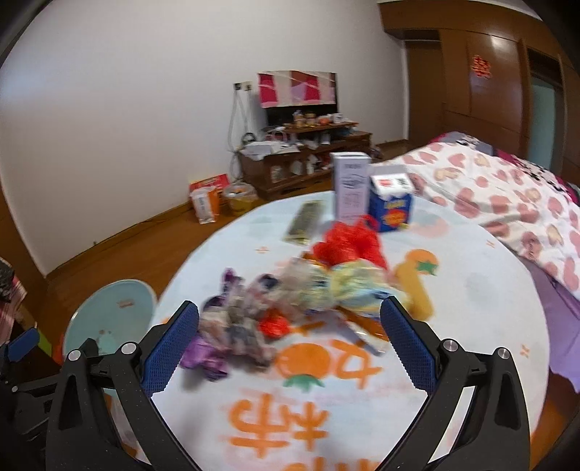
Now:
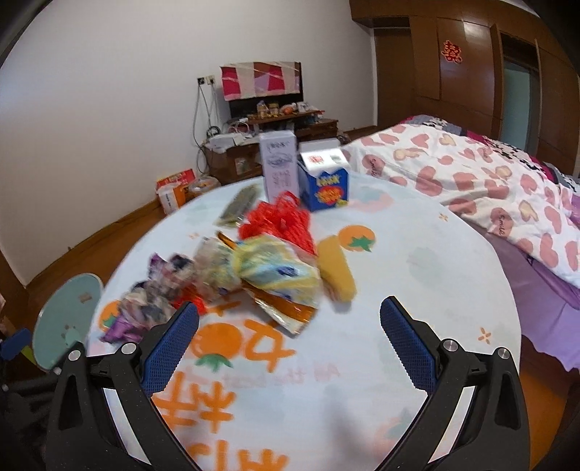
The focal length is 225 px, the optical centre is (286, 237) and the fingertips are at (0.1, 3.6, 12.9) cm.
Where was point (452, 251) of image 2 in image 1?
[499, 277]
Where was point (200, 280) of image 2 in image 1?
[285, 301]
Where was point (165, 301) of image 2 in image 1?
[254, 324]
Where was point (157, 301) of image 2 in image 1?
[246, 323]
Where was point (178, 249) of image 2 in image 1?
[251, 264]
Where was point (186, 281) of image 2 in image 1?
[276, 302]
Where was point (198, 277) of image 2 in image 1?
[284, 297]
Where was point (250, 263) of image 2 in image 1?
[347, 287]
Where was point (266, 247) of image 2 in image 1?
[360, 271]
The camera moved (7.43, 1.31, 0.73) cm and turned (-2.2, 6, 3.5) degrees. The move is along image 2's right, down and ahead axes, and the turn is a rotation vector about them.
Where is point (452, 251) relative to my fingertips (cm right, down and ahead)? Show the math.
Match in image 1: (499, 277)
Lens distortion: too large to triangulate
Estimated depth ≈ 25.1 cm
Right of the camera ≈ 23.3 cm
Down from the camera ≈ 2.0 cm
From the fingertips = (right, down, depth) - fingertips = (23.3, 2.0, 25.1) - (0.1, 3.6, 12.9) = (23.2, -1.6, 12.2) cm
Is that point where the fingertips would close? no
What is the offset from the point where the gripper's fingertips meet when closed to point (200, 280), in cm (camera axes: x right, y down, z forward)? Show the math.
Match in image 1: (285, 301)
Lens distortion: too large to triangulate
Estimated depth ≈ 23.0 cm
Right of the camera ≈ -9.4 cm
Down from the camera ≈ 4.7 cm
From the fingertips = (right, down, depth) - fingertips = (-9.4, 4.7, 23.0) - (0.1, 3.6, 12.9) = (-9.5, 1.1, 10.1) cm
Is that point where the fingertips would close? no
